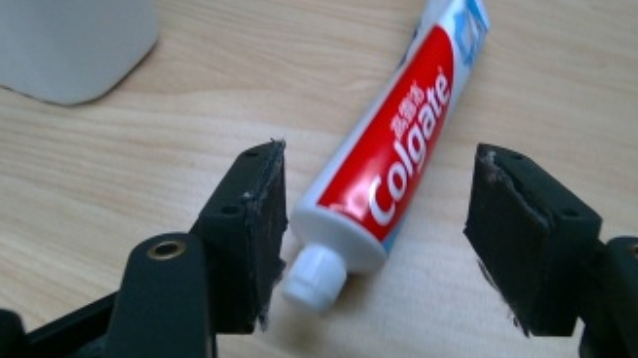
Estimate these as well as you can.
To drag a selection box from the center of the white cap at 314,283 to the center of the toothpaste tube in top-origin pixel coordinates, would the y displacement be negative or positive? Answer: negative
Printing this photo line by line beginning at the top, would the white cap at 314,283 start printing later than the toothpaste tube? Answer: yes
